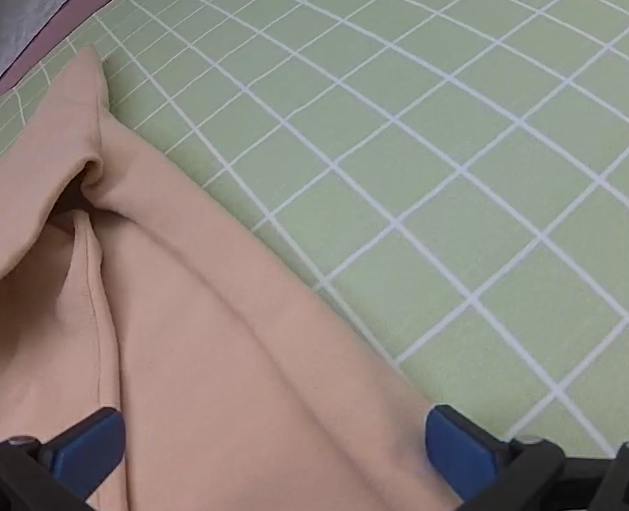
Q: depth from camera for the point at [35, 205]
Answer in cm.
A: 24.9
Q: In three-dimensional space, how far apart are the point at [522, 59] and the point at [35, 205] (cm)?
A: 27.0
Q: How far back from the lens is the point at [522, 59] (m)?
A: 0.233
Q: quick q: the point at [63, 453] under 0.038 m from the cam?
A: no
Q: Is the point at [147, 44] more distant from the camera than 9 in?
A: yes
